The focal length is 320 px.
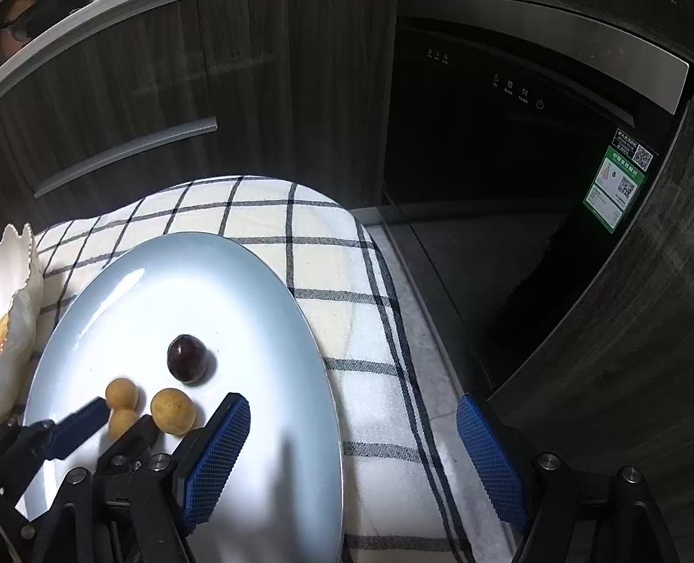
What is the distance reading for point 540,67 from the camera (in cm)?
23.5

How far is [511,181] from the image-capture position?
348mm

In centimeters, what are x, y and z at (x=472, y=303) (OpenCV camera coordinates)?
(20.9, 3.4, 50.9)

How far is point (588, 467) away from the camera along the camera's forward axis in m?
0.24

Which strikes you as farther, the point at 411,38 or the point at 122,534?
the point at 411,38

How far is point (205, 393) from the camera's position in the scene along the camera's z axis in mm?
171

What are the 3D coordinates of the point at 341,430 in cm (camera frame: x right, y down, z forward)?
(-0.3, 8.1, 16.2)

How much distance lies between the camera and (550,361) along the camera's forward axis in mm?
322

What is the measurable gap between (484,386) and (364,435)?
0.41 meters

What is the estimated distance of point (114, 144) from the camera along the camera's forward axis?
0.58m

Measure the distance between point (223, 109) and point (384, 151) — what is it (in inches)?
16.28

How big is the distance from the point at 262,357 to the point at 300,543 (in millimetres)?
108

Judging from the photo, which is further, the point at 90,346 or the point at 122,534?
the point at 90,346

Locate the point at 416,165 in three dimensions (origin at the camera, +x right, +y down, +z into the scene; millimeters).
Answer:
(140, -241, 621)

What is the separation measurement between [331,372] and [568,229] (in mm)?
274

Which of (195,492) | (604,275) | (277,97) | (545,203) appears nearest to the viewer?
(195,492)

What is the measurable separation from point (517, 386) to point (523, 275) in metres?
0.16

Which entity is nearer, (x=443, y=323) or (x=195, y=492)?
(x=195, y=492)

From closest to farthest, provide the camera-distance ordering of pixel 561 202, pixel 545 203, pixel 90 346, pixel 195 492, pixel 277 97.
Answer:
pixel 195 492, pixel 90 346, pixel 561 202, pixel 545 203, pixel 277 97

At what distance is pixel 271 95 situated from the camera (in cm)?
63.1

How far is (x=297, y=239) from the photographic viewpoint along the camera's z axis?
26.3cm

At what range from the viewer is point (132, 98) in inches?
20.58

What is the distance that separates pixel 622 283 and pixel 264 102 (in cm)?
73.6
